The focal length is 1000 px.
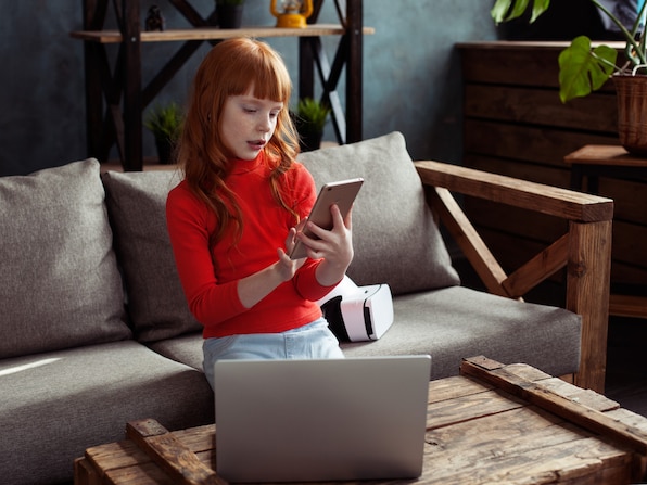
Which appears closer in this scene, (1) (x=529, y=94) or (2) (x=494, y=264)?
(2) (x=494, y=264)

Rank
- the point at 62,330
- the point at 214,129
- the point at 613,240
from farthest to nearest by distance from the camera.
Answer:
the point at 613,240, the point at 62,330, the point at 214,129

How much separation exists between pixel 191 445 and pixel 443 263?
1349 millimetres

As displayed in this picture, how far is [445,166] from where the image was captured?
2.93 m

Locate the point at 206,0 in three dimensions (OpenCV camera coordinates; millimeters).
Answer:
(-438, -909, 3739)

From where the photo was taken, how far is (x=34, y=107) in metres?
3.46

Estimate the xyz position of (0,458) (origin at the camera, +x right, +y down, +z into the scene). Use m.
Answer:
(-0.60, 0.40, 1.84)

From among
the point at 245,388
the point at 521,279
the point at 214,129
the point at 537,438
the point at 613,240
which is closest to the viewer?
the point at 245,388

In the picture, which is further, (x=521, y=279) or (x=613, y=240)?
(x=613, y=240)

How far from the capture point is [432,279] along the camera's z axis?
2.76 m

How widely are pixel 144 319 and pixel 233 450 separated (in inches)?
40.8

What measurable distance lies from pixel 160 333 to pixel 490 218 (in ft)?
8.00

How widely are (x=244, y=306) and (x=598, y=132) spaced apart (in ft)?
8.10

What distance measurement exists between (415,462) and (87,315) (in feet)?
3.62

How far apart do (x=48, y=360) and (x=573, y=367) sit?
4.22ft

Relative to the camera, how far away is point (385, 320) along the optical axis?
93.6 inches

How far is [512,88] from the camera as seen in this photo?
425cm

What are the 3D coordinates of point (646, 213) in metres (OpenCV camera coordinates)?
(1.22, -0.11, 3.78)

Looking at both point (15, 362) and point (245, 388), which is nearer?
point (245, 388)

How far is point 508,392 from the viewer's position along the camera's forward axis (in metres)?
1.85

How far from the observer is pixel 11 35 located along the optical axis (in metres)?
3.37

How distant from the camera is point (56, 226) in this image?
2301 mm

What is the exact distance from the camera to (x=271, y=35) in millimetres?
3316
